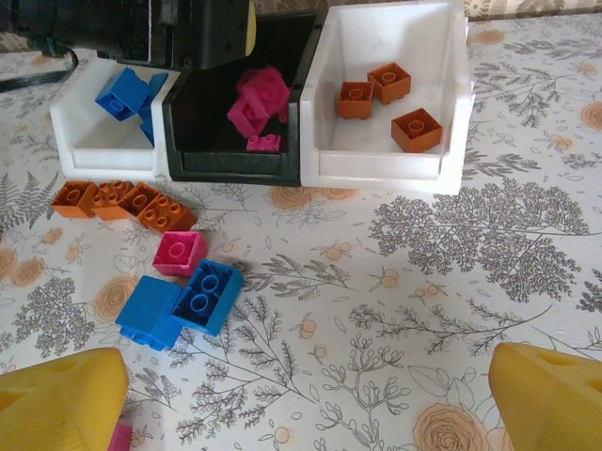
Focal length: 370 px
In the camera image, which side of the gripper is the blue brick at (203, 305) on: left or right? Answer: left
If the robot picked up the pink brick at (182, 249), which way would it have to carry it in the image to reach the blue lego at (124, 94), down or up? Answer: up
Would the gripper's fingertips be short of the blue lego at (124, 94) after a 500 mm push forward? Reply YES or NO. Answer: NO
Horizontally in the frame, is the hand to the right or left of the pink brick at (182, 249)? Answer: right
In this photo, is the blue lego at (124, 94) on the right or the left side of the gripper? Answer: left
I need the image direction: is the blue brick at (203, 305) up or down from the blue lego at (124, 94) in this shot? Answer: down
